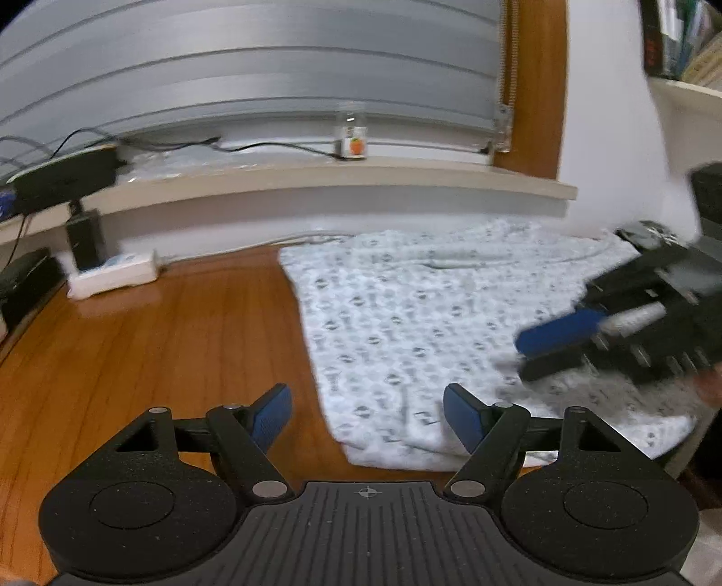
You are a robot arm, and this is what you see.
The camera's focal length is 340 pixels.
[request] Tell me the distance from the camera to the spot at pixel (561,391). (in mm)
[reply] It's 218 mm away.
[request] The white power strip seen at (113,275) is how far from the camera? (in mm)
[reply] Estimated at 315 mm.
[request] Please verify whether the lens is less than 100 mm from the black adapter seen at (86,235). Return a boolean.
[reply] false
